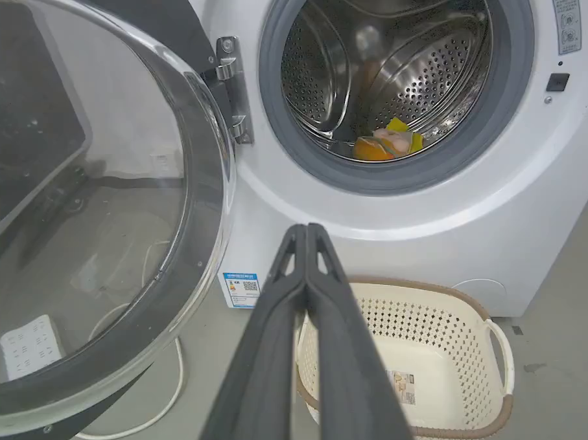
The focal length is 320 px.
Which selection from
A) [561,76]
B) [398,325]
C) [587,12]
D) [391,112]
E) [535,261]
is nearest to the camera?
[587,12]

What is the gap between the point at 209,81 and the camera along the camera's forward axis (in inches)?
14.65

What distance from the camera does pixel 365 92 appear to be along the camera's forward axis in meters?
0.770

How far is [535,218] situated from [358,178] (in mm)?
282

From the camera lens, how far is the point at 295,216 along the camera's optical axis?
53.0 centimetres

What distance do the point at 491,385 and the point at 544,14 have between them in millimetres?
486

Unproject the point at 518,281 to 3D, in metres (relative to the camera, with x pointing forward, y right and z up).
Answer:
(0.549, 0.407, -0.112)

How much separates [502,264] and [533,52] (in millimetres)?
343

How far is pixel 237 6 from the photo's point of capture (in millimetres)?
371

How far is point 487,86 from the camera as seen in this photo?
400 mm

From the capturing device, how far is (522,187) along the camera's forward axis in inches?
17.27

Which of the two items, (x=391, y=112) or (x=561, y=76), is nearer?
(x=561, y=76)

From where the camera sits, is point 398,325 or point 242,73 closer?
point 242,73

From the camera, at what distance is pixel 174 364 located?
2.132ft

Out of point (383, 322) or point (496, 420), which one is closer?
point (496, 420)

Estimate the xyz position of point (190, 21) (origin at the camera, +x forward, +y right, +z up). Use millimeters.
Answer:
(317, -105, 202)

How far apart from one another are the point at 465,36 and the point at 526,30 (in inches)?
13.94

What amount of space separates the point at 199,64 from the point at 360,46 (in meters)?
0.496

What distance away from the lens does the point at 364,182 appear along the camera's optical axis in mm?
492

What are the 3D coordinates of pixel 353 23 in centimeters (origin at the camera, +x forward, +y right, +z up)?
(68.0, 13.2, 43.7)

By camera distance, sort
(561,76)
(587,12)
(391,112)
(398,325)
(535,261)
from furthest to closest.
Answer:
(391,112)
(398,325)
(535,261)
(561,76)
(587,12)

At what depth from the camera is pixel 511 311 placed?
1.983ft

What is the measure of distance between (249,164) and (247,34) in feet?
0.595
